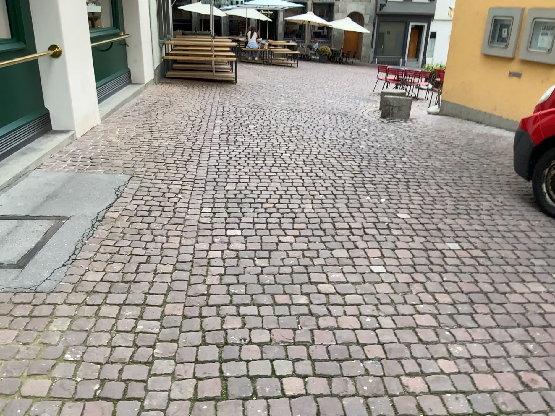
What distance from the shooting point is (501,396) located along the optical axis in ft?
6.75

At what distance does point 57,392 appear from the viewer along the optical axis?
6.29 ft

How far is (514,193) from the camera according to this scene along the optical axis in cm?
464

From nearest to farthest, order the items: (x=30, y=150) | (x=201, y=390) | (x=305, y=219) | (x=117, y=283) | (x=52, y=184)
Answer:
(x=201, y=390) < (x=117, y=283) < (x=305, y=219) < (x=52, y=184) < (x=30, y=150)

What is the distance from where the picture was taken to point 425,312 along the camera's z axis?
2.63 m

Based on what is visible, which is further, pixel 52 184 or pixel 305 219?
pixel 52 184

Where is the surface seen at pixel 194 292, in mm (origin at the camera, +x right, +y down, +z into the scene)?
(-472, 484, 2687)

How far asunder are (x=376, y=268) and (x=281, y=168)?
6.94ft

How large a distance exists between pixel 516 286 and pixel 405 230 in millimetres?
896

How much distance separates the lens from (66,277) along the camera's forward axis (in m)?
2.71

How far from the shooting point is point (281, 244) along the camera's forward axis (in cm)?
334

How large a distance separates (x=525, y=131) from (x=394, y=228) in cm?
164

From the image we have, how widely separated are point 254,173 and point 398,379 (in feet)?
9.68

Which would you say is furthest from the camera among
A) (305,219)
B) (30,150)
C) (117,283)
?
(30,150)

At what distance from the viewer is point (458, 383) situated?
213 cm

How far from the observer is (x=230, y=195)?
165 inches

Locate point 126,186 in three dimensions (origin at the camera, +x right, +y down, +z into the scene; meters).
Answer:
(-1.36, -0.19, 4.21)

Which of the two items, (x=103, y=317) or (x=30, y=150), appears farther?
(x=30, y=150)

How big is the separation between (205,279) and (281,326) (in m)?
0.63

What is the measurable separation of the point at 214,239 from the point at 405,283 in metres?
1.34

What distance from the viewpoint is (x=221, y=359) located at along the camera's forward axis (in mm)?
2177

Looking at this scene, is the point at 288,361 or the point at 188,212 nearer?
the point at 288,361

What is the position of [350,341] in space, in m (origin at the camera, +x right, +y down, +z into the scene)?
(0.36, 0.66, 2.35)
